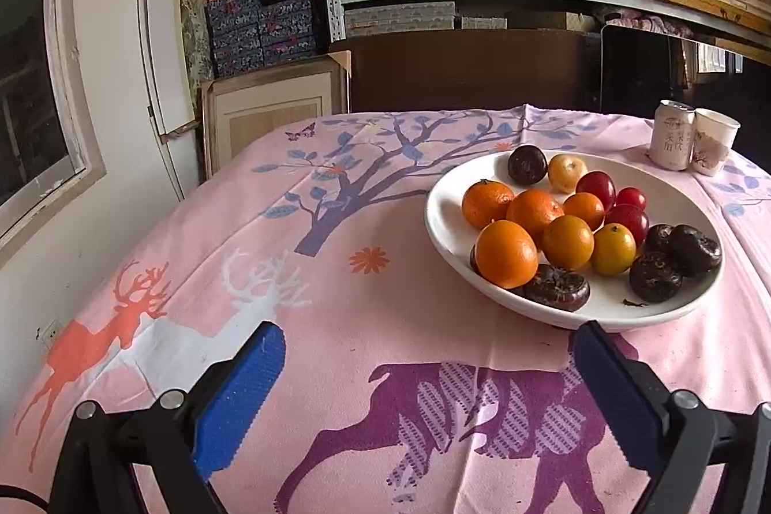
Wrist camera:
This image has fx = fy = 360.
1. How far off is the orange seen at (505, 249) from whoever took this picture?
19.7 centimeters
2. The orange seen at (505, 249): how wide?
3.6 centimeters
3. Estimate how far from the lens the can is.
38.9 centimeters
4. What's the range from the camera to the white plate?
21.1 centimeters
